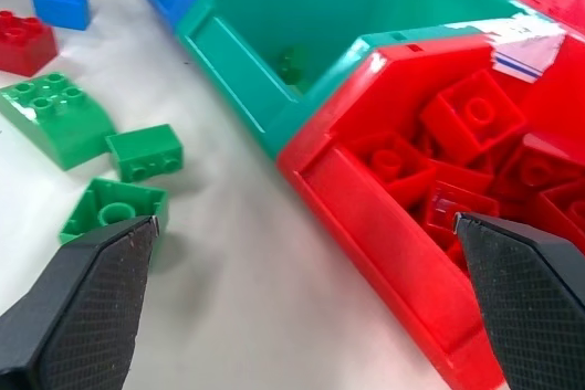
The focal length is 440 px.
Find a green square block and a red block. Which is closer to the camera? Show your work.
Green square block: pixel (64, 122), depth ≈ 20.5 cm
Red block: pixel (12, 44), depth ≈ 23.4 cm
Compare the depths: 20.5 < 23.4
Closer: green square block
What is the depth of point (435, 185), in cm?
18.4
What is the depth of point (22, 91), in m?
0.214
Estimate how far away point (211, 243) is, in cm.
18.8
